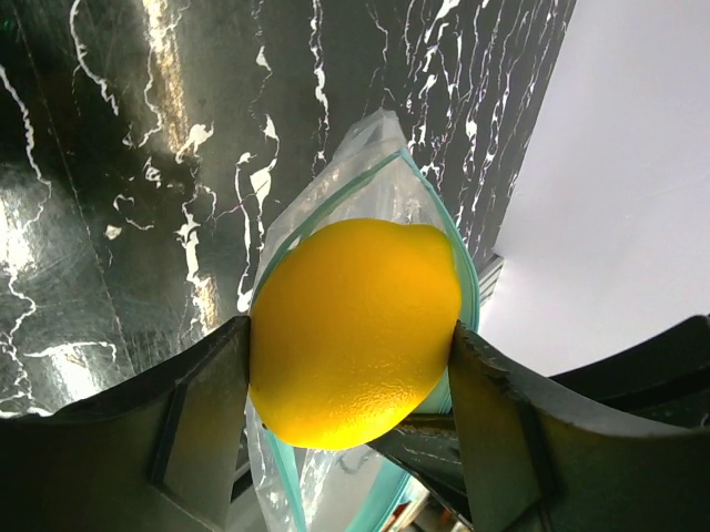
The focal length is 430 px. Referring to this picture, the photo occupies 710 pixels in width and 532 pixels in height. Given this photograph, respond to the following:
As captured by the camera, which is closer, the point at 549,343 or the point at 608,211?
the point at 608,211

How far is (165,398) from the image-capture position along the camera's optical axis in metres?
0.07

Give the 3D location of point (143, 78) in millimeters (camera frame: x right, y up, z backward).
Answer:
(-81, 73, -164)

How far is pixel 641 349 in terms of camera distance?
5.55 inches

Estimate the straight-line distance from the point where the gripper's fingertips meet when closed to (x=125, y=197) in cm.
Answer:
11.2

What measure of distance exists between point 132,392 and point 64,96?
0.403ft

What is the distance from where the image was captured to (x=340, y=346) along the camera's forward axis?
123mm

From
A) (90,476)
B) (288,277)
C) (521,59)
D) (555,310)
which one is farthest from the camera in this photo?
(555,310)

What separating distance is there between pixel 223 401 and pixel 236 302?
0.16m

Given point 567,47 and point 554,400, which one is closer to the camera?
point 554,400

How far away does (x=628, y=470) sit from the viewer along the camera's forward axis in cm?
5.1

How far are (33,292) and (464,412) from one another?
16.8cm

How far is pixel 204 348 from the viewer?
0.346 ft

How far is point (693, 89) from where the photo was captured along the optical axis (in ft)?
1.55

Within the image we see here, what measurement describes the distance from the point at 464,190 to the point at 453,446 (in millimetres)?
347

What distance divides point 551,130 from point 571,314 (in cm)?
29.8

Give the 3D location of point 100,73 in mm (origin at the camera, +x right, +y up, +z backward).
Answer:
(-91, 70, -152)

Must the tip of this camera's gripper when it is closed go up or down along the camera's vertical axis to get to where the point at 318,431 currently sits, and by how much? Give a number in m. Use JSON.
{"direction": "down", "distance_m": 0.029}

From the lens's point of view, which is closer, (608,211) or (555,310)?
(608,211)

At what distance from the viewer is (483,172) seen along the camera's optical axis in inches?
18.68

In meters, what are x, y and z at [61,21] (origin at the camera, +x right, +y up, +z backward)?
(-0.095, 0.080, -0.137)

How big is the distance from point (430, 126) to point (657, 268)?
437 millimetres

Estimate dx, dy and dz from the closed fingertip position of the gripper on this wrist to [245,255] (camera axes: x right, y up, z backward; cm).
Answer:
(-6.2, 2.8, -10.2)

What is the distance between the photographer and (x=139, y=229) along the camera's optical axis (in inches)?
7.56

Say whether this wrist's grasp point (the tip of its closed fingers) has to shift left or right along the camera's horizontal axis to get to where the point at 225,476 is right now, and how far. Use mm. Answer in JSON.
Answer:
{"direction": "left", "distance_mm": 31}

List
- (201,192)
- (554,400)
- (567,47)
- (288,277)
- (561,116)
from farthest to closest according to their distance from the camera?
(561,116) > (567,47) > (201,192) > (288,277) > (554,400)

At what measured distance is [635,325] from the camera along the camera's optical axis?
0.64 meters
